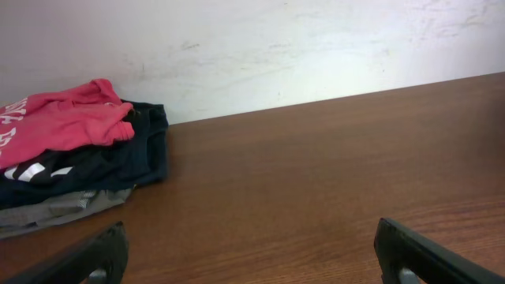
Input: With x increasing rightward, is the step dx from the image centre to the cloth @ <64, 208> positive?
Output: No.
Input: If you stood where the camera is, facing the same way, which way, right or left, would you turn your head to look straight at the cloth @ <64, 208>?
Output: Left.
